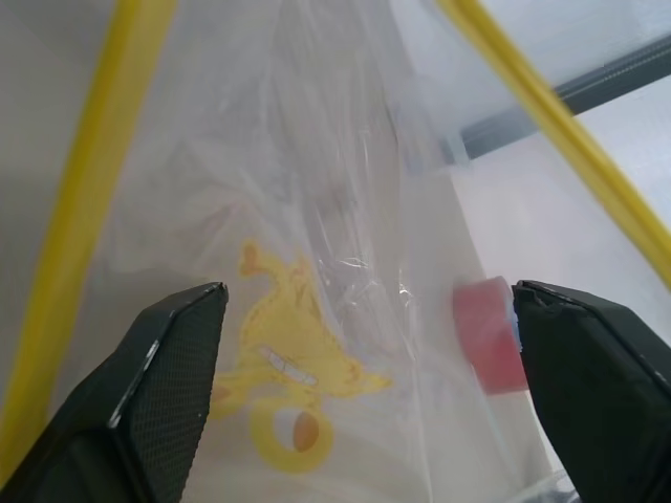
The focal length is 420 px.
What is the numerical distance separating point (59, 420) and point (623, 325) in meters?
0.089

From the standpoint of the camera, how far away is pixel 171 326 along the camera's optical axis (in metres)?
0.071

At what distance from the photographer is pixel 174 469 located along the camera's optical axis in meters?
0.071

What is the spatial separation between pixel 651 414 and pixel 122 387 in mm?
76

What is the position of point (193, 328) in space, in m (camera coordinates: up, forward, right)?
(-0.015, 0.081, -0.027)

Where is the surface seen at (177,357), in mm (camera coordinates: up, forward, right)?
(-19, 72, -27)

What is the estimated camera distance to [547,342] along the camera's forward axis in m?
0.083

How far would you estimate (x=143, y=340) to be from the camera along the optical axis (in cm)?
6.7

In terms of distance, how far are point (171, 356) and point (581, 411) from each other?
7.2cm

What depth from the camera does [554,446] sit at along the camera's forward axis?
79mm

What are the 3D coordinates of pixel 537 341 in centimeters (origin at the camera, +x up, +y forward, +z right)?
(-1.9, 8.7, 4.4)

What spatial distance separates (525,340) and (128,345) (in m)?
0.081

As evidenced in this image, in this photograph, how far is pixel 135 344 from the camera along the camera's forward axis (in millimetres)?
66

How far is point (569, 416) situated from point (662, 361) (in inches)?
0.81

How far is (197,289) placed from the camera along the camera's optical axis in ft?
0.294

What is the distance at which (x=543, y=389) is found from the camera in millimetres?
84

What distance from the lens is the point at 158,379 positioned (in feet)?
0.216
